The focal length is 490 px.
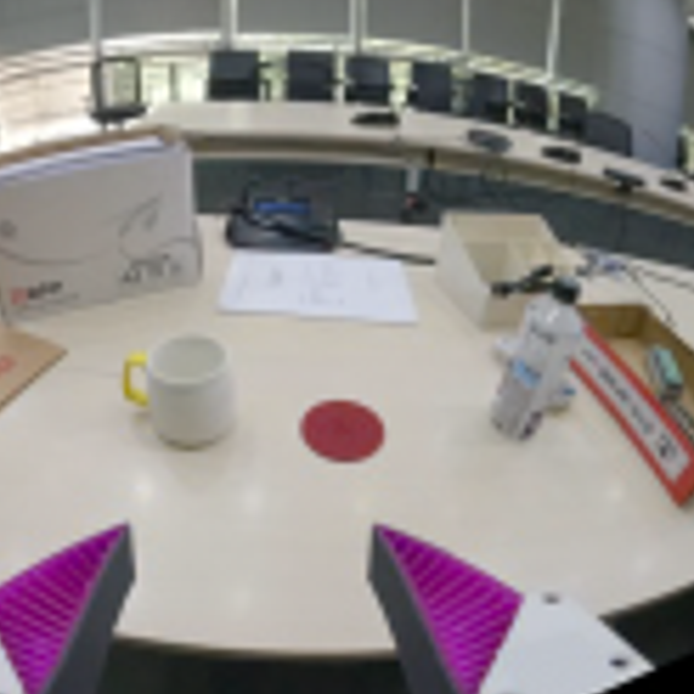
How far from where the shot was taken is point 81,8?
11.610 ft

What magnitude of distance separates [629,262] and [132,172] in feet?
3.78

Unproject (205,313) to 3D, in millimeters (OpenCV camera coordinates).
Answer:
(-203, -50, 692)

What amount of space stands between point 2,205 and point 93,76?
4.62m

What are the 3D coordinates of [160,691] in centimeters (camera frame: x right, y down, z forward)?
(-37.8, 78.3, 84.9)

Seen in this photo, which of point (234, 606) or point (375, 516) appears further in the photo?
point (375, 516)

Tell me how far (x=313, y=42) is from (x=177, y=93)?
1567mm

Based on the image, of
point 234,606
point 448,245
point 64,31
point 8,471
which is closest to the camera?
point 234,606

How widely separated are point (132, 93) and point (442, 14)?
3.60 m

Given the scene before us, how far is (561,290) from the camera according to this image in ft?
1.55

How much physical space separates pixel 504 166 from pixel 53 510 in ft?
6.89

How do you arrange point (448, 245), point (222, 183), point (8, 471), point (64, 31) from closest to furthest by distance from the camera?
point (8, 471) → point (448, 245) → point (222, 183) → point (64, 31)

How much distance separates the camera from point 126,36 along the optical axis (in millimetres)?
3906

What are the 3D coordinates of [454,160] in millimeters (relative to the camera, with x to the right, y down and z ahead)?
(484, -786, 1978)

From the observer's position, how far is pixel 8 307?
0.59 m

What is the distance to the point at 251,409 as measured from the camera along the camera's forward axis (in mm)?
543

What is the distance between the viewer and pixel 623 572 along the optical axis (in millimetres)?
403

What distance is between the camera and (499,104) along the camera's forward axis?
15.970 ft

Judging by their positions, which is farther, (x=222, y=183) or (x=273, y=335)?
(x=222, y=183)

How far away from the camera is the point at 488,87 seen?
472.8cm

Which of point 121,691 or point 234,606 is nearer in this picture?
point 234,606

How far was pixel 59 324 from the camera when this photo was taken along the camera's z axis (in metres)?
0.63

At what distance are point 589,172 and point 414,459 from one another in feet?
6.99
